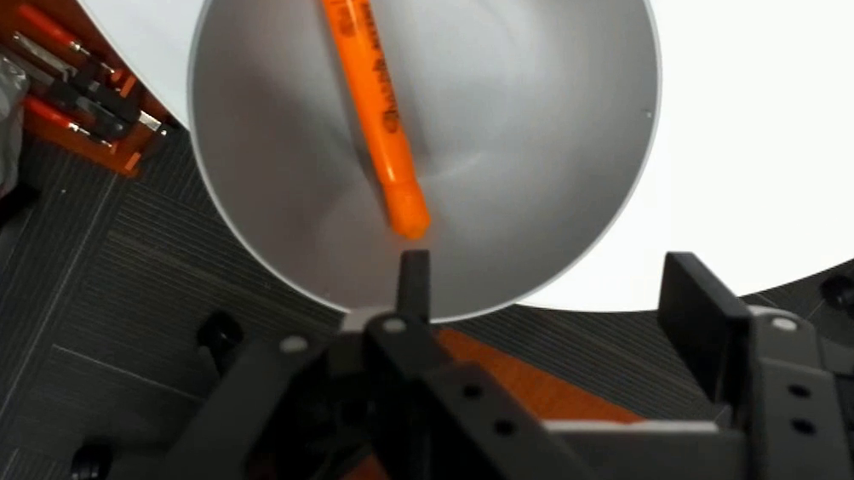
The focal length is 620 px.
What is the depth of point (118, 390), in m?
1.183
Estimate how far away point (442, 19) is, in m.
0.270
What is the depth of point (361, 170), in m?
0.292
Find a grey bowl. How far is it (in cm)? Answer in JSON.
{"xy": [514, 21], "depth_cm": 27.3}
